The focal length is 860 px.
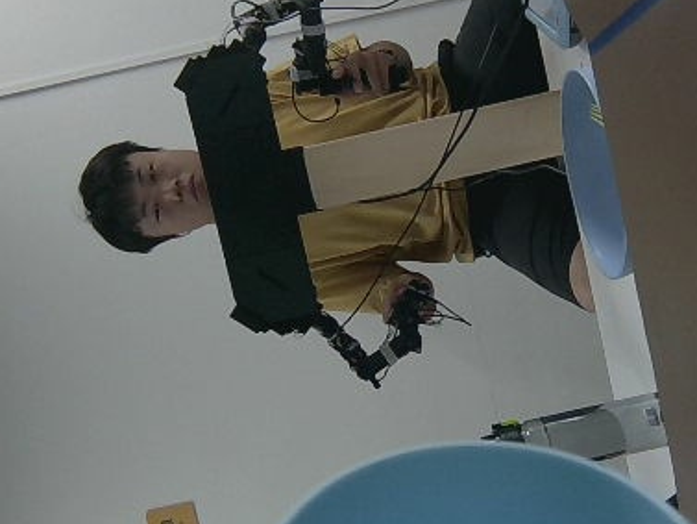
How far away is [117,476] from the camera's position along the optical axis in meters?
2.651

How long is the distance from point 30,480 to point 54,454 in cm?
10.9

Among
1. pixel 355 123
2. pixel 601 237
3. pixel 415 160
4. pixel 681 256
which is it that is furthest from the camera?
pixel 355 123

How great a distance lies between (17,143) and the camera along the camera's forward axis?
2657 millimetres

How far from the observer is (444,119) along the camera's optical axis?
1275mm

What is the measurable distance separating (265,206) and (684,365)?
802 mm

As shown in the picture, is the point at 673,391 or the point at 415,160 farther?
the point at 415,160

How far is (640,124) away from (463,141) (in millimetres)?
697

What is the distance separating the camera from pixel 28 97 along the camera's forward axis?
2.652 m

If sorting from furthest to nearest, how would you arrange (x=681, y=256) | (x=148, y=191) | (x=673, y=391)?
(x=148, y=191), (x=673, y=391), (x=681, y=256)

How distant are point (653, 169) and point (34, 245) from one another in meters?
2.383

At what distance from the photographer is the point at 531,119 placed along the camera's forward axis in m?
1.256

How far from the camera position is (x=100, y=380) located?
264.9 cm

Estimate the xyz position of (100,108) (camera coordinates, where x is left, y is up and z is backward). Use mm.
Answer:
(734, 456, -2638)

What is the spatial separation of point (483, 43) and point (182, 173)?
756mm

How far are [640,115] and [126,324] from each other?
226.3 cm

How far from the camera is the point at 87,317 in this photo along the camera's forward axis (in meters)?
2.649

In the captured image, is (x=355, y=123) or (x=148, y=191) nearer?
(x=355, y=123)

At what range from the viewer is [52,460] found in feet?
8.742

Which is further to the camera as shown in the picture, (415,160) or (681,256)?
(415,160)

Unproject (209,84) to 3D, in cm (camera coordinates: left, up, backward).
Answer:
(20.1, 25.9, -128.4)

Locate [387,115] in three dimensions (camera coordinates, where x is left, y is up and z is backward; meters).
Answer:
(-0.077, 0.287, -1.695)

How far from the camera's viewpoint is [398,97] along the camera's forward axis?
170.2 centimetres
